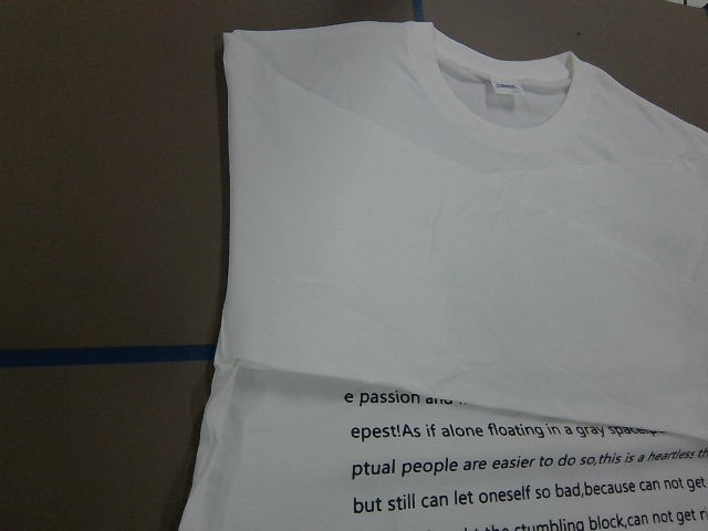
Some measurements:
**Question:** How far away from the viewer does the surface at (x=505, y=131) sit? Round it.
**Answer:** The camera is 0.46 meters from the surface at (x=505, y=131).

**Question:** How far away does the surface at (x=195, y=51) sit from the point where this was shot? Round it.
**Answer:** Close to 0.39 meters.

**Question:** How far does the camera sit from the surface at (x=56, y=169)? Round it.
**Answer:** Roughly 0.33 meters.

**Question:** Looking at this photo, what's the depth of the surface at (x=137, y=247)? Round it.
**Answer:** About 0.33 meters.

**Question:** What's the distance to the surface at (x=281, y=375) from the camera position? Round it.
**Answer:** The camera is 0.33 meters from the surface at (x=281, y=375).

